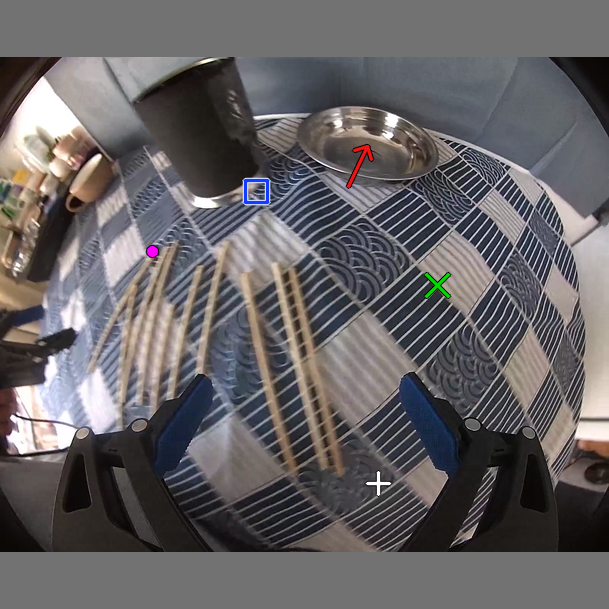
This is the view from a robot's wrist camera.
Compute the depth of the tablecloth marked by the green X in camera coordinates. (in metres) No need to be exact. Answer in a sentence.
It's about 0.20 m away.
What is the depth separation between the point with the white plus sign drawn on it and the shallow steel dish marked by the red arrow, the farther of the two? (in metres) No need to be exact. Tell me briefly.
Something like 0.09 m.
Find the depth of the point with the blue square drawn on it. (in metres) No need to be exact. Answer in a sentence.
The depth is 0.25 m.
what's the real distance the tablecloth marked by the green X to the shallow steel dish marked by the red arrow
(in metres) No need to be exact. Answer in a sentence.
It's about 0.20 m.
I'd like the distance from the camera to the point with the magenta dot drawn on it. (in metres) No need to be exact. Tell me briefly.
About 0.24 m.
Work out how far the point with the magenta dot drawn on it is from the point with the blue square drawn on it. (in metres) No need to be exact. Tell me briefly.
Estimated: 0.15 m.
